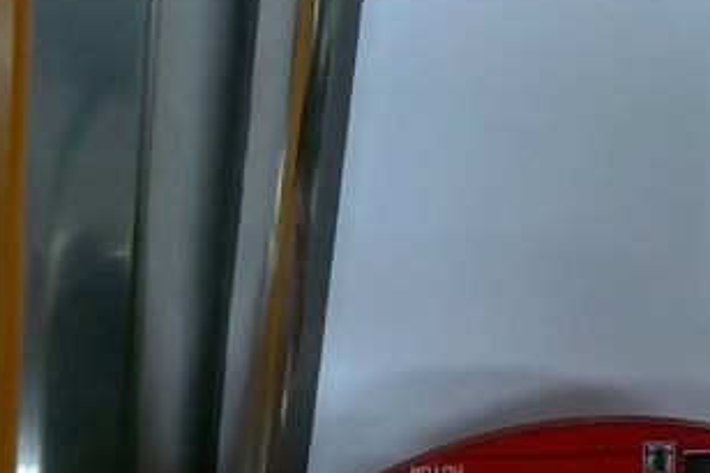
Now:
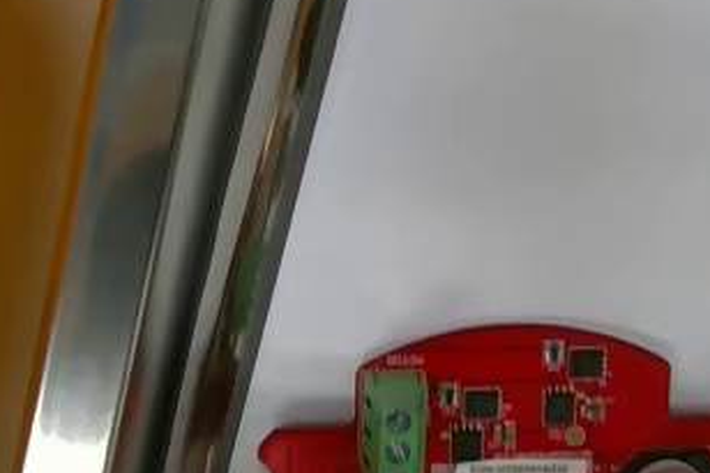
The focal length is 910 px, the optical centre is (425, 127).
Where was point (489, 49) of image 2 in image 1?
[547, 82]
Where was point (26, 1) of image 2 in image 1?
out of view
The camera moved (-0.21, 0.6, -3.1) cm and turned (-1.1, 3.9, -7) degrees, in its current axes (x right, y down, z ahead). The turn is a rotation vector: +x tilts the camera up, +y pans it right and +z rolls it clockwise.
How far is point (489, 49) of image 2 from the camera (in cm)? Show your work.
In image 1: (547, 82)
Lens distortion: small
Without the rotation = (547, 82) rotated by (1.1, -3.9, 7) degrees = (490, 76)
Shift in y = 76 - 49 = 27 px
Pixels from centre = 76 - 127 = -51 px
Depth = (focal length · move down - pixels from centre · move ahead) / shift = (910 · 0.6 - (-51) · (-3.1)) / 27 = (546 - 158.1) / 27 = 387.9 / 27 = 14.4 cm
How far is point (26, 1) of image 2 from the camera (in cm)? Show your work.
In image 1: out of view, so can't triangulate
Depth ≈ 13.2 cm
